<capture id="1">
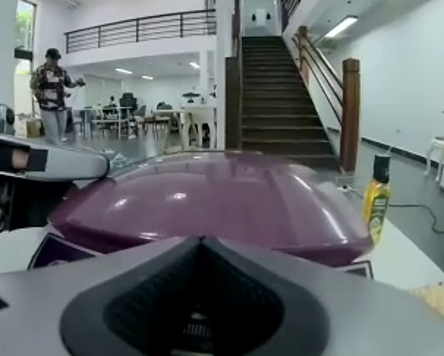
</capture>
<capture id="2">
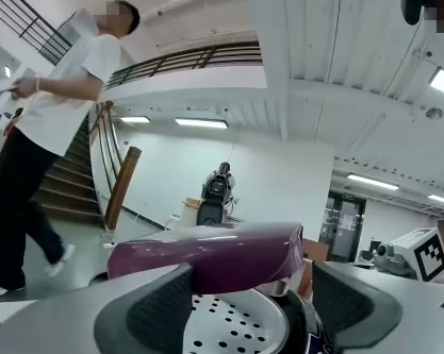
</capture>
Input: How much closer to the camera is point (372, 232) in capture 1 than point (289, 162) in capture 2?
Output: 2.29m
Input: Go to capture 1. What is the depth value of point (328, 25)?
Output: 3.90m
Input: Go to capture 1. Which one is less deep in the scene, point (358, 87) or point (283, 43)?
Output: Point (358, 87)
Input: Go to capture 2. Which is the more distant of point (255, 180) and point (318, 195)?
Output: Point (255, 180)
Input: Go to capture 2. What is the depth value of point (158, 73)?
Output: 3.27m
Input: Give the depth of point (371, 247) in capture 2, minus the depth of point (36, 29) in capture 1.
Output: -1.71m
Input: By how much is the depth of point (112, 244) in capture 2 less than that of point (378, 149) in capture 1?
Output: 1.82m
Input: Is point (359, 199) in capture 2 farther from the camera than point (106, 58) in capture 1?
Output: Nope
